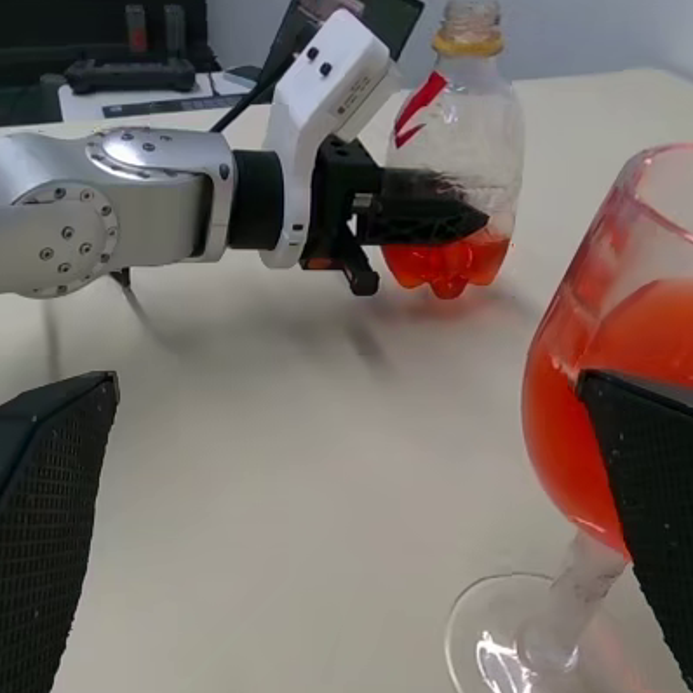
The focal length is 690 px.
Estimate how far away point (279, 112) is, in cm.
33.0
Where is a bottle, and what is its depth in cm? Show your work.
Location: (460, 138)
Edges: (443, 298), (467, 2)
Size in pixels = sqrt((467 - 443)^2 + (298 - 2)^2) = 297 px
Real size ≈ 15.6 cm
Depth = focal length * real size / size in pixels = 690 * 15.6 / 297 = 36.2 cm
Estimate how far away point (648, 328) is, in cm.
14.7
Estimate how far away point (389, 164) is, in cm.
37.3
